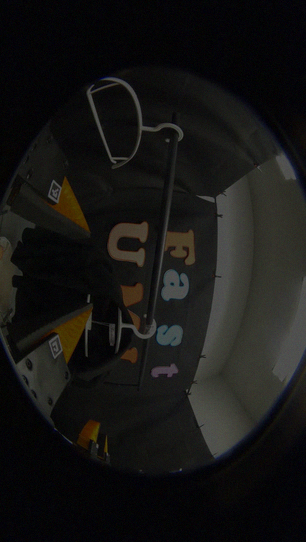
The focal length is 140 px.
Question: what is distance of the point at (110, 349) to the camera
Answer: 28.0 centimeters.

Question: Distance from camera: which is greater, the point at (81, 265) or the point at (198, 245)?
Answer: I'd go with the point at (198, 245).

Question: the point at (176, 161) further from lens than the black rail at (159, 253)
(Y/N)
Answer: Y

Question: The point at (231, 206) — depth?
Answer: The point at (231, 206) sits about 119.2 centimeters away.

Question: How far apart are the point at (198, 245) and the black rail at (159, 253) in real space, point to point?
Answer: Roughly 93.7 centimeters.

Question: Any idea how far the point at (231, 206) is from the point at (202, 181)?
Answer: Estimated: 66.5 centimeters.

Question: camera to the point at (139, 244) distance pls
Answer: The depth is 93.1 centimeters.

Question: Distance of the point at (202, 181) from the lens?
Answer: Its depth is about 85.9 centimeters.

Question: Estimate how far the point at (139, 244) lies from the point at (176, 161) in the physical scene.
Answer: They're about 66.3 centimeters apart.

